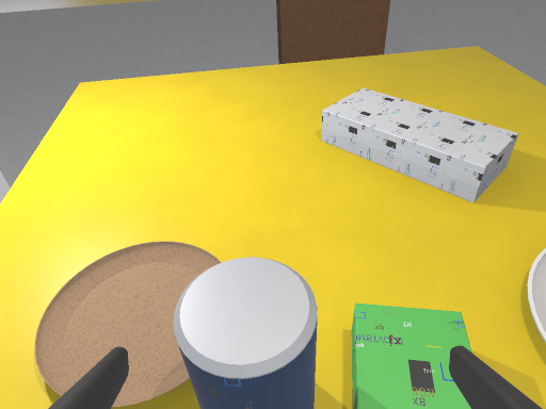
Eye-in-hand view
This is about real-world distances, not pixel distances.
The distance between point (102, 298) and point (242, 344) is 210 mm.
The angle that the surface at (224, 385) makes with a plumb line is 0°.
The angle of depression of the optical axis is 39°.
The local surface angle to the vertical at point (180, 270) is 89°.
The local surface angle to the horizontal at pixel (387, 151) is 90°.
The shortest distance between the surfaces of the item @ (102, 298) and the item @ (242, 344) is 6 mm.
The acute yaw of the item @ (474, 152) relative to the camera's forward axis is 43°.
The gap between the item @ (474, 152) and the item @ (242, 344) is 267 mm.
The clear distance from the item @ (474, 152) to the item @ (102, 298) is 243 mm.
